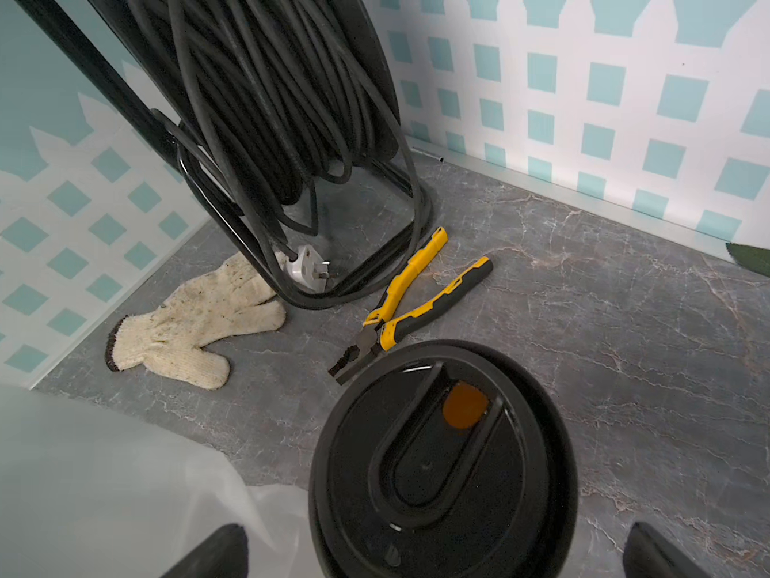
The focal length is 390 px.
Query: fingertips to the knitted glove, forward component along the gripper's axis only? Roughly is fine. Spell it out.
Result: Three hundred thirty-one millimetres.
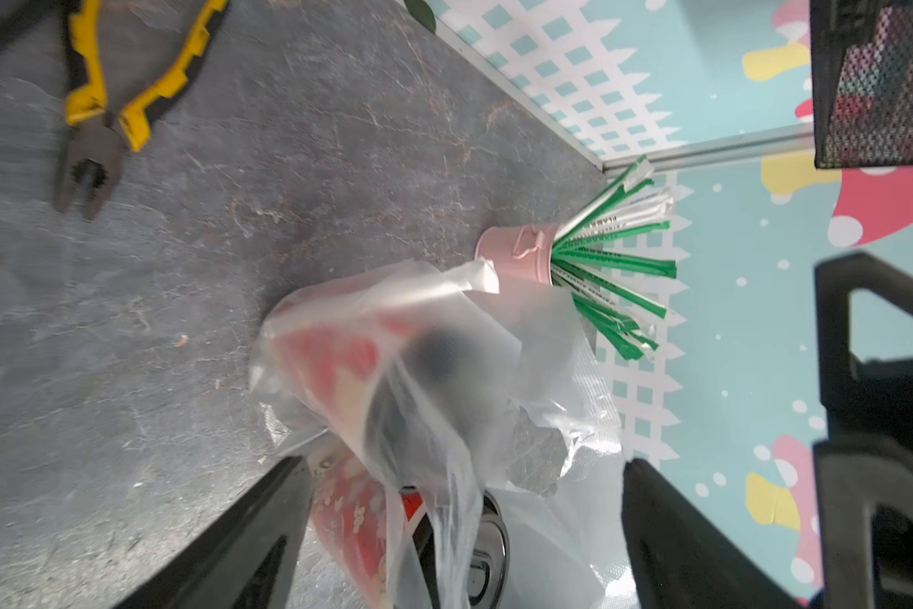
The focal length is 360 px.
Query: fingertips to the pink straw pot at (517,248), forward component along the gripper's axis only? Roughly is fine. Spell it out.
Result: Three hundred forty-one millimetres.
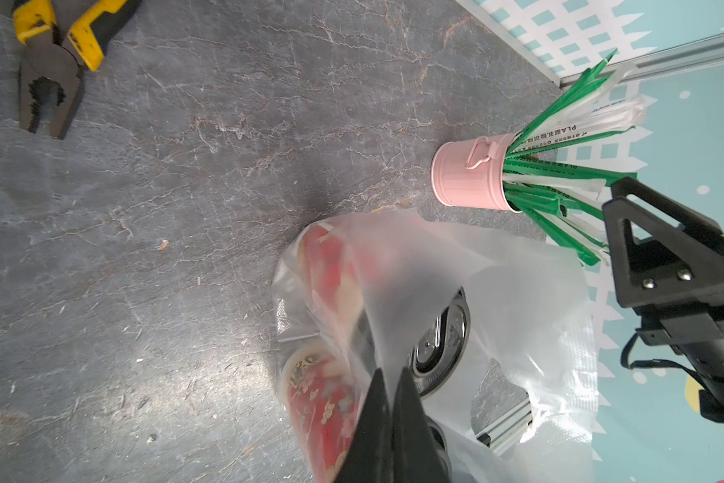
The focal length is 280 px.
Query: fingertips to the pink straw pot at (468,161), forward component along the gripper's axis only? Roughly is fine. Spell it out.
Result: Two hundred eighty-nine millimetres.
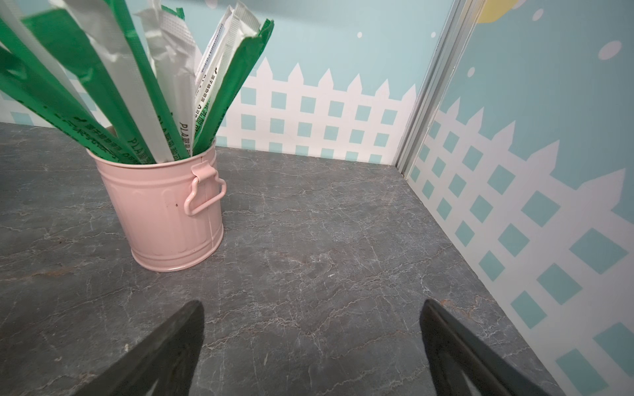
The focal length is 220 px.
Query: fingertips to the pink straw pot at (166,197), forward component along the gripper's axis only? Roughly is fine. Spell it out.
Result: Ninety-five millimetres.
